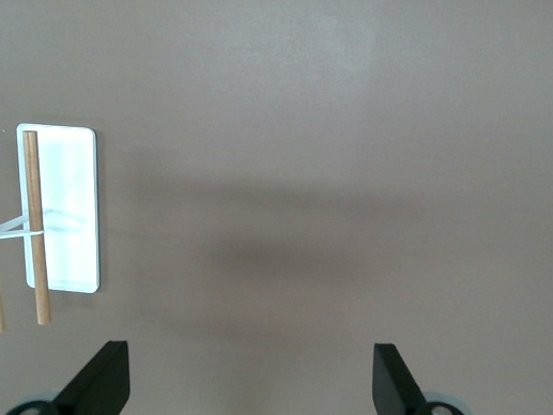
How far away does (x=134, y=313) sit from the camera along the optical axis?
2.042 feet

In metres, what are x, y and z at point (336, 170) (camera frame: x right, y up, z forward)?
(0.080, 0.049, 0.551)

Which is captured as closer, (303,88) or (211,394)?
(303,88)

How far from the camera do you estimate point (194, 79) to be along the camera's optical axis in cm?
53.1

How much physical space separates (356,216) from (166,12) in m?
0.361

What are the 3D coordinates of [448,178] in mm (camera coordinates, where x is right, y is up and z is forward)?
(228, 39, 545)

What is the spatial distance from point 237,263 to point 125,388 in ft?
1.455

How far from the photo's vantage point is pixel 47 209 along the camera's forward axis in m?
0.582

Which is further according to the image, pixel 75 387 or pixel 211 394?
pixel 211 394

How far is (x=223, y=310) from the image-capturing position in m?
0.613

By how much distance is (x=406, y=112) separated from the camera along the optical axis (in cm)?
52.6

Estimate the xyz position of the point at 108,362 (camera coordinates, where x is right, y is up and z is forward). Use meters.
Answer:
(-0.054, -0.050, 0.135)

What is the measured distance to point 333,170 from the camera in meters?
0.551

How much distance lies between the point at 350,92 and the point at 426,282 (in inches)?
11.20

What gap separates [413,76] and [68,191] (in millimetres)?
485

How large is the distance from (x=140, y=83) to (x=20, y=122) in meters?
0.177

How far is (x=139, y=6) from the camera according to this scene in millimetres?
512

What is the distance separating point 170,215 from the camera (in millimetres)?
579

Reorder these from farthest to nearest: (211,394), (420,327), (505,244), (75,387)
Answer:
(211,394), (420,327), (505,244), (75,387)

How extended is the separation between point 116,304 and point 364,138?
0.431 meters

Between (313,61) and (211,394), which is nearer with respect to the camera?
(313,61)

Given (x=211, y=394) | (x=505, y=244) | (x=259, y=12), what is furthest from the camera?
(x=211, y=394)

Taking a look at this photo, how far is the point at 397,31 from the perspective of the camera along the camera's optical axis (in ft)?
1.647
